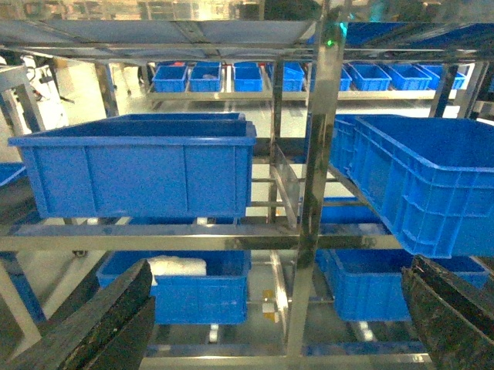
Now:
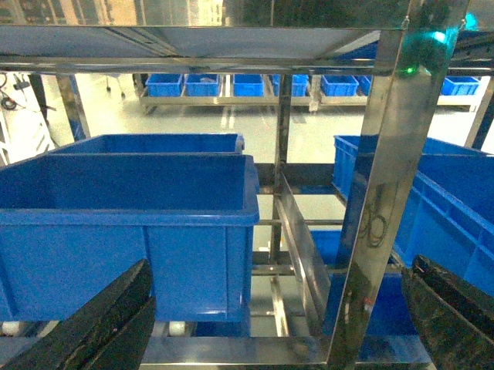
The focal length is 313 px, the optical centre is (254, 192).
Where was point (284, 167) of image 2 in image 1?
[278, 141]
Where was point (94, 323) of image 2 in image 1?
on the gripper
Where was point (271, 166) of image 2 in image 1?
[267, 140]
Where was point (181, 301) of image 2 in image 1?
[205, 201]
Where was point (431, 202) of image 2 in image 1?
[372, 139]
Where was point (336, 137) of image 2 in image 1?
hidden
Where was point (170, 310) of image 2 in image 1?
[197, 208]
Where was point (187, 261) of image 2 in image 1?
[210, 171]
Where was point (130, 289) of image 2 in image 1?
on the gripper
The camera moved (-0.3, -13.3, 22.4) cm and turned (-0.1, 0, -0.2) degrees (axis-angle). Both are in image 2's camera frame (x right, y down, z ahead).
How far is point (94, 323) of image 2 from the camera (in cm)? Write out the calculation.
Match in image 1: it moves with the camera, so can't triangulate
Depth by eye ~ 7.0 cm
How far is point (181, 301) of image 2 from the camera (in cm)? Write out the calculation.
Match in image 1: (205, 201)
Lens distortion: small
With the camera's turn undone = (205, 201) rotated by (0.1, 0, 0.2) degrees = (205, 200)
Parallax in y = 200 - 301 = -101 px
Pixels from centre = 200 - 192 = 8 px
Depth = (focal length * move down - pixels from centre * move ahead) / parallax = (313 * (-13.3) - 8 * 22.4) / (-101) = (-4162.9 - 179.2) / (-101) = -4342.1 / (-101) = 43.0 cm
